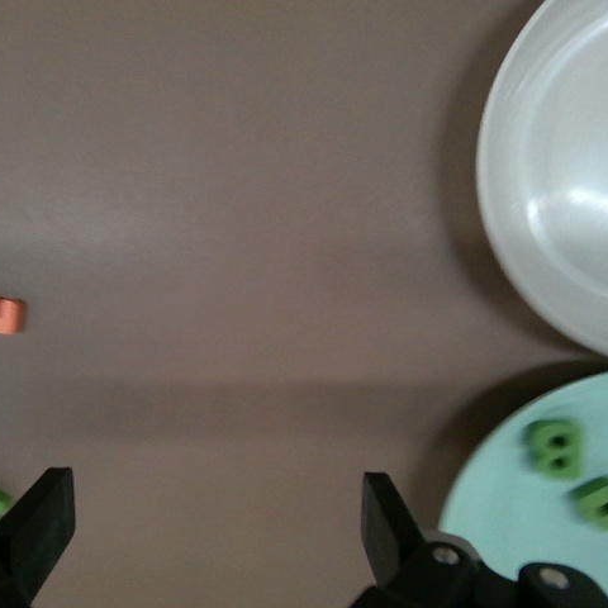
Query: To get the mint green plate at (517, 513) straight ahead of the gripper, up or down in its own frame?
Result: down
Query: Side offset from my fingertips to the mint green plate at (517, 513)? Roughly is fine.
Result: right: 6 in
